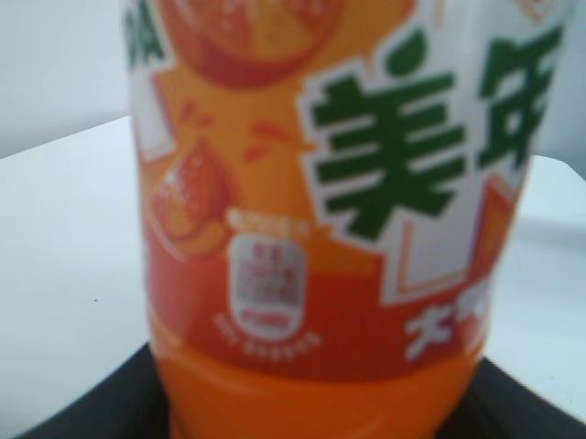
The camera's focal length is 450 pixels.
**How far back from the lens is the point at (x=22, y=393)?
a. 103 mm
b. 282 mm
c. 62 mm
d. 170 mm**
d. 170 mm

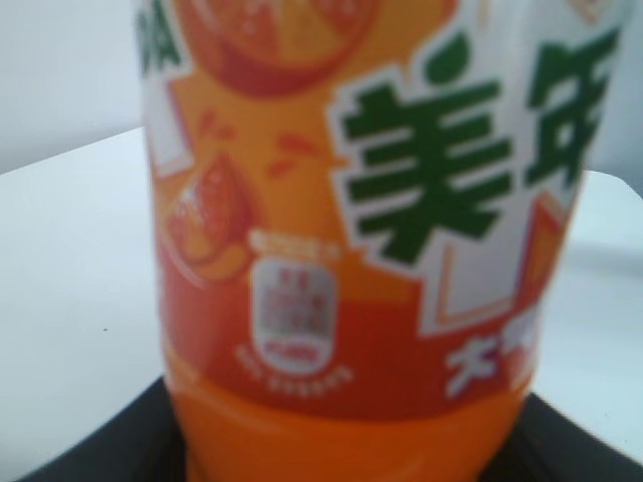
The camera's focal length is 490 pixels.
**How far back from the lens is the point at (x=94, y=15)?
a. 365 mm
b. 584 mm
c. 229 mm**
b. 584 mm

